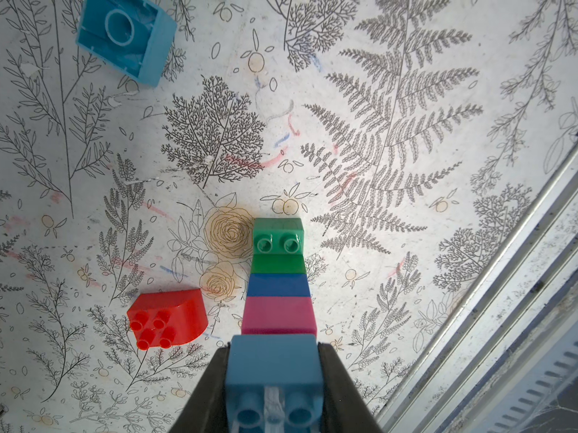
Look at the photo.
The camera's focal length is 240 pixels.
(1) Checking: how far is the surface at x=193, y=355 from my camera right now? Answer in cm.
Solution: 20.2
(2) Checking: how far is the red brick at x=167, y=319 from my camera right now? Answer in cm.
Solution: 16.3
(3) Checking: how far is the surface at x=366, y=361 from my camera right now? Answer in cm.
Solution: 21.3
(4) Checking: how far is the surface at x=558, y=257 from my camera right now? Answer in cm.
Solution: 18.9
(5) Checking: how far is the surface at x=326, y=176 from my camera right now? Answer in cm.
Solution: 15.8
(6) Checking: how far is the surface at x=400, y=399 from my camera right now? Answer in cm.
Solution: 23.1
